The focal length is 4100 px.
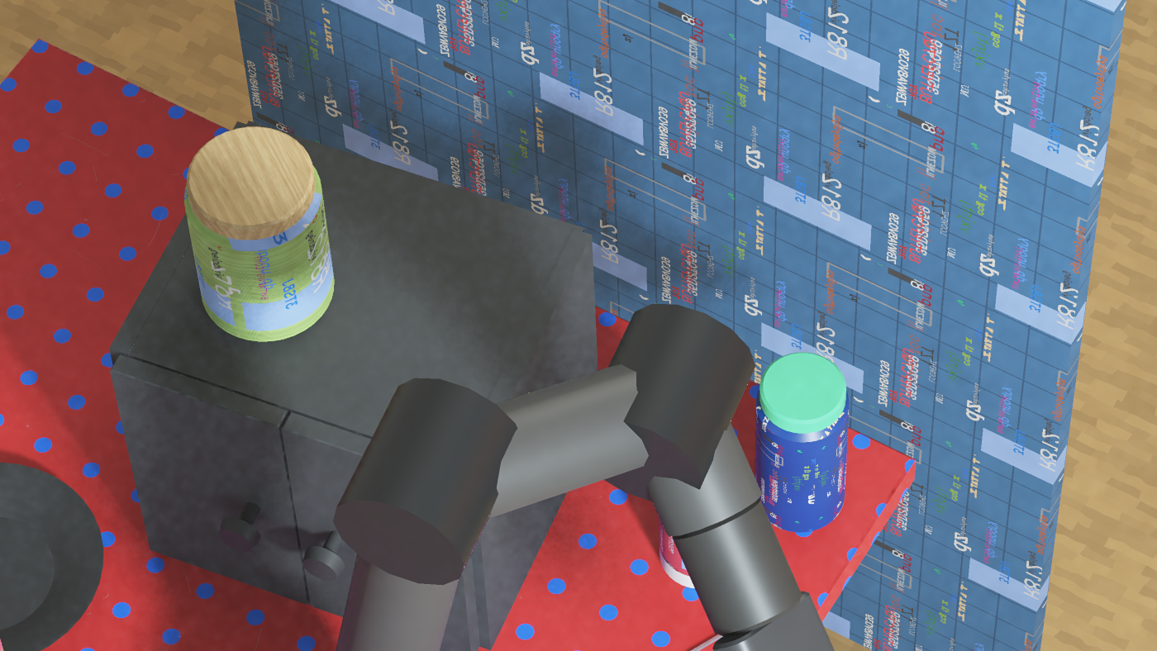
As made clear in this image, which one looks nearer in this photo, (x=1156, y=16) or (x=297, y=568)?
(x=297, y=568)

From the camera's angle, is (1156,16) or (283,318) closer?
(283,318)

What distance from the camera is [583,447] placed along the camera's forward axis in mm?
2285

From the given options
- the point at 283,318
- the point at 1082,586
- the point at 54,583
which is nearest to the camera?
the point at 283,318

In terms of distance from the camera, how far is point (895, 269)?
10.226 ft

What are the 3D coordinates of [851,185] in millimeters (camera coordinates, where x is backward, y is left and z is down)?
(-3062, -204, -105)

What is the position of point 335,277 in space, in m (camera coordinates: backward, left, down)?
(-2.643, 0.156, -0.031)

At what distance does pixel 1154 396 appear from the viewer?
3743 mm

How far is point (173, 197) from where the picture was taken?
296.3cm

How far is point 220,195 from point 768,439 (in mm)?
419

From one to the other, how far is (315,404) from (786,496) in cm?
35.0

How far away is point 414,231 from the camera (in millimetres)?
2662

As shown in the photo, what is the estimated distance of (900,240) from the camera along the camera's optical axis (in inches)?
121.37

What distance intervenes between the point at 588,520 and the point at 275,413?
0.302 m

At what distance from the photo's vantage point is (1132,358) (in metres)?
3.767

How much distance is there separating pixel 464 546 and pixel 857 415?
1121 mm

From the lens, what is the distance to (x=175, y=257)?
265.5 cm

